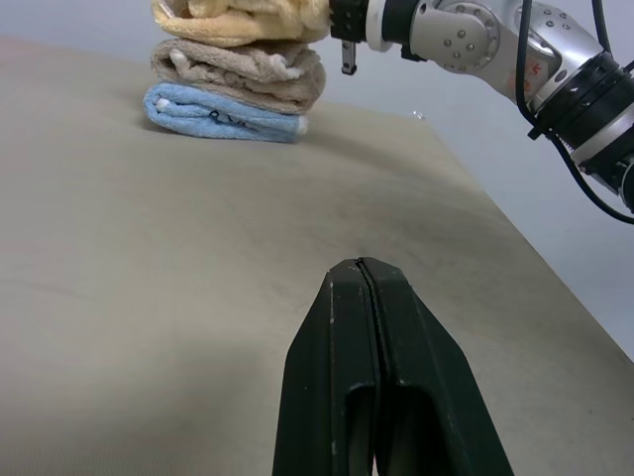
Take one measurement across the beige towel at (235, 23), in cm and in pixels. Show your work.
Real size ≈ 15.2 cm
Opposite edges: (158, 23), (328, 23)
Size in pixels = 328 - 158 = 170 px
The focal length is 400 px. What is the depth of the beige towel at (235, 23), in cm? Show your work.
Depth = focal length × real size / size in pixels = 400 × 15.2 / 170 = 35.8 cm
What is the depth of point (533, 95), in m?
0.284
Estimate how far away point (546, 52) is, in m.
0.269
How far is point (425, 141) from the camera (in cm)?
52.7
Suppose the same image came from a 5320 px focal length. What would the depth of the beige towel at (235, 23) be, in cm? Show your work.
Depth = focal length × real size / size in pixels = 5320 × 15.2 / 170 = 475.7 cm
